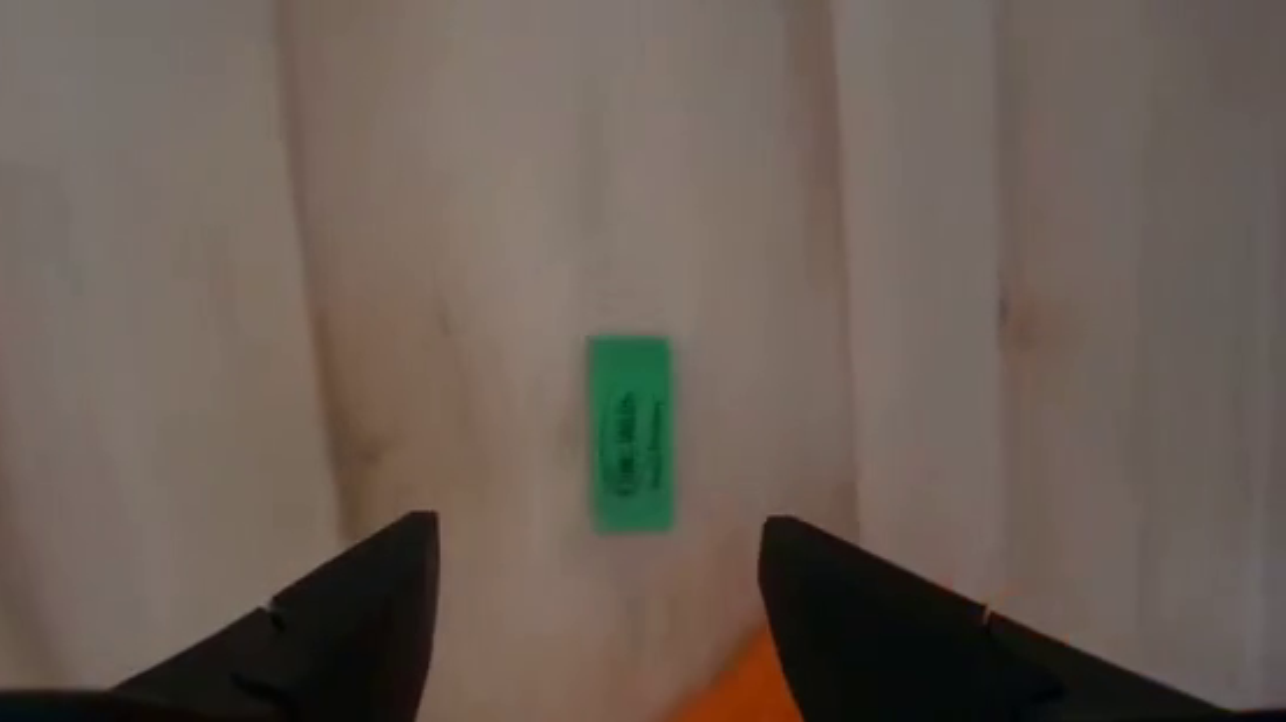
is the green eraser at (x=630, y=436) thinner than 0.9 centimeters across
No
